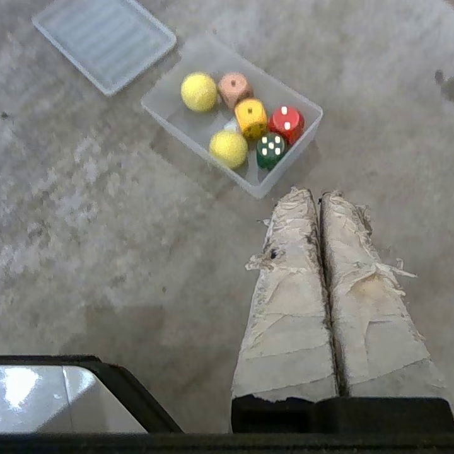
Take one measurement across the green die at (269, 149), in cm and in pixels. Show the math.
True size ~ 5.8 cm
Endpoints: (257, 162), (282, 137)
Size in pixels = sqrt((282 - 257)**2 + (162 - 137)**2) = 35 px
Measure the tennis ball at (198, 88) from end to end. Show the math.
True size ~ 6.8 cm
Endpoints: (198, 72), (198, 111)
Size in pixels = 111 - 72 = 39 px
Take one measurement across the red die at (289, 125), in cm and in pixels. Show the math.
True size ~ 5.8 cm
Endpoints: (273, 112), (300, 133)
Size in pixels = sqrt((300 - 273)**2 + (133 - 112)**2) = 34 px
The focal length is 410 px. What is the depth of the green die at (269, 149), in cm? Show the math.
Depth = focal length * true size / size in pixels = 410 * 5.8 / 35 = 67.9 cm
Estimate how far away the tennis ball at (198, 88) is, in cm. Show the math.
Depth = focal length * true size / size in pixels = 410 * 6.8 / 39 = 71.5 cm
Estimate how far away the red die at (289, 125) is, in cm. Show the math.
Depth = focal length * true size / size in pixels = 410 * 5.8 / 34 = 69.9 cm
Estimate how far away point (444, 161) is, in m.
0.702
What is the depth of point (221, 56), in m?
0.729
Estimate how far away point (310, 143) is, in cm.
72.4
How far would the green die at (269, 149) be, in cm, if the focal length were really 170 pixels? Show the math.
Depth = focal length * true size / size in pixels = 170 * 5.8 / 35 = 28.2 cm
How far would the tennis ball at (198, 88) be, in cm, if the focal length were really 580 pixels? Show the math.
Depth = focal length * true size / size in pixels = 580 * 6.8 / 39 = 101.1 cm
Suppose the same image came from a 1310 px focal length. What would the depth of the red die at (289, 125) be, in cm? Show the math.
Depth = focal length * true size / size in pixels = 1310 * 5.8 / 34 = 223.5 cm
